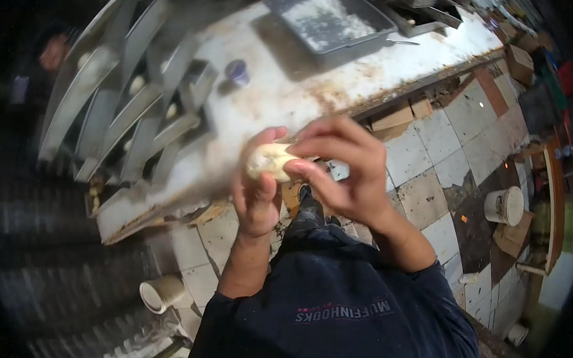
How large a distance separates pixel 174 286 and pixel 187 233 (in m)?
0.571

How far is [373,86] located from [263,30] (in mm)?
422

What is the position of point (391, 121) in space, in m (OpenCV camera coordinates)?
(0.490, -0.264, 0.826)

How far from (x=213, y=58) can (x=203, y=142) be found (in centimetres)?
34.5

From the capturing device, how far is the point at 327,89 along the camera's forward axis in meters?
0.552

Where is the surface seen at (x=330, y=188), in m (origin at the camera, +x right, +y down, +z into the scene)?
(0.043, 0.009, 0.196)

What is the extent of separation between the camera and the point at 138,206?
65.0 cm

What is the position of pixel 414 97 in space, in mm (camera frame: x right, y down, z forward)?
(621, -386, 774)

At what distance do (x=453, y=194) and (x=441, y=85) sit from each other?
0.830m

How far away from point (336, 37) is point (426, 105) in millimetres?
606

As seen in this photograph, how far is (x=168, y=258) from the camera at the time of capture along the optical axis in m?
1.482

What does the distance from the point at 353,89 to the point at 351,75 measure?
0.054 meters

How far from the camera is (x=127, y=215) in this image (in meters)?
0.665

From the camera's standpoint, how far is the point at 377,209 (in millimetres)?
198

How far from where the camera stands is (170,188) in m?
0.623

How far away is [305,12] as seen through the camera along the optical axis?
1.878ft

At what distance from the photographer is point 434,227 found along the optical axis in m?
1.242

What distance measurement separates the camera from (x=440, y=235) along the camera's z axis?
3.934 feet
